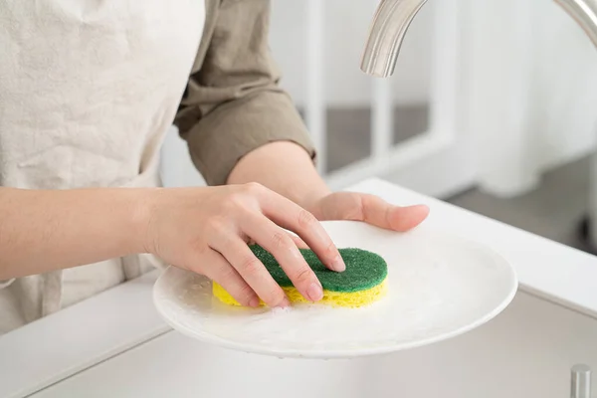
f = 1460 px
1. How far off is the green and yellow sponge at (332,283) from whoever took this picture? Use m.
0.979 meters
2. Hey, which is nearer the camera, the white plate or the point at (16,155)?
The white plate
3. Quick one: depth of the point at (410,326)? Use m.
0.945 meters
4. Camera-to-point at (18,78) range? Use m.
1.083 meters
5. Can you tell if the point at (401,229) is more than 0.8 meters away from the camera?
Yep
